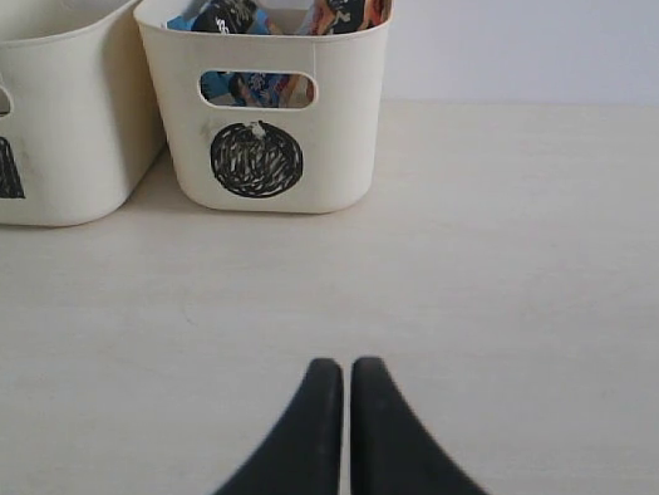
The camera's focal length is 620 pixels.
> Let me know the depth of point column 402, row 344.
37.0 centimetres
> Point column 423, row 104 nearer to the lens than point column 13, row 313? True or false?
false
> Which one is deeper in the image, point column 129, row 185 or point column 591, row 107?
point column 591, row 107
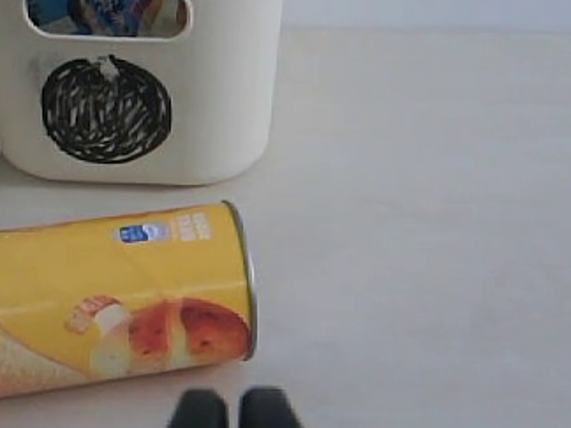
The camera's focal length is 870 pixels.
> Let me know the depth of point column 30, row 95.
44.1 centimetres
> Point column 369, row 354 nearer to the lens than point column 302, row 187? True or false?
true
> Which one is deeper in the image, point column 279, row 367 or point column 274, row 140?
point column 274, row 140
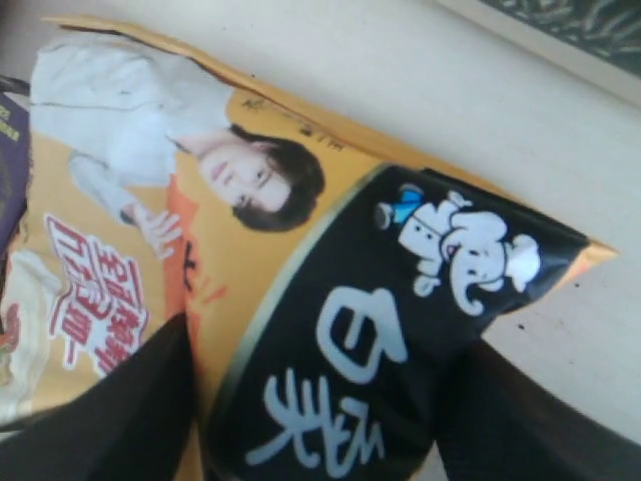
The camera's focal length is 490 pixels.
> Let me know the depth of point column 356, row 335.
9.1 centimetres
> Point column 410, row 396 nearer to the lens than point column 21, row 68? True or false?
true
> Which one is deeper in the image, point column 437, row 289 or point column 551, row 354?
point column 551, row 354
